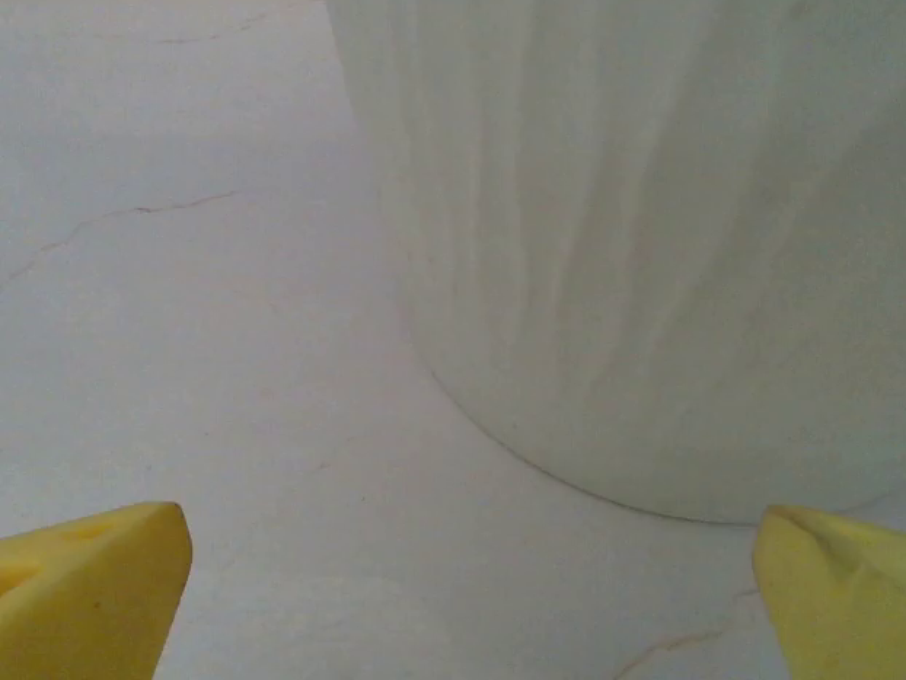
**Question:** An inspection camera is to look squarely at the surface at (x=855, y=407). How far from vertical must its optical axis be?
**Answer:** About 86 degrees.

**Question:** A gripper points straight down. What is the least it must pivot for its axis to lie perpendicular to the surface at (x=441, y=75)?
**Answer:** About 89 degrees.

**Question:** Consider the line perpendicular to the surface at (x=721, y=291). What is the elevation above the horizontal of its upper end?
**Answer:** About 6 degrees.

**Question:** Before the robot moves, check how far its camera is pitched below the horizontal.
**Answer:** About 53 degrees.

